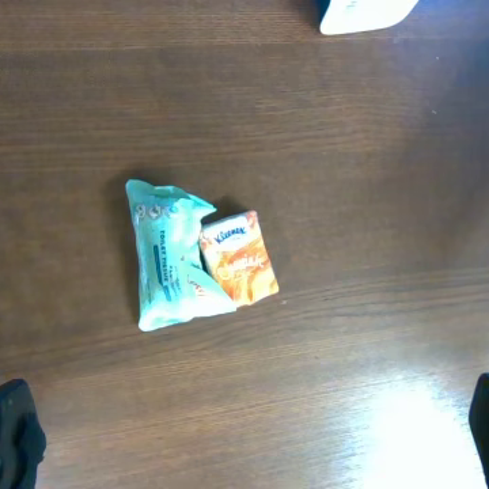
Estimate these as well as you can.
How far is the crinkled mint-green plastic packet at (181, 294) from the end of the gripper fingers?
Something like 267 millimetres.

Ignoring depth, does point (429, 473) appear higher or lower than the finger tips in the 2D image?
Point (429, 473) is lower in the 2D image.

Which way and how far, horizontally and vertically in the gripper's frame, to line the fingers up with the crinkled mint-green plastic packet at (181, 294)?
It's 61 millimetres left and 119 millimetres down.

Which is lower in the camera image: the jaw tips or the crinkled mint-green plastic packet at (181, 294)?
In the camera image, the jaw tips appear lower than the crinkled mint-green plastic packet at (181, 294).

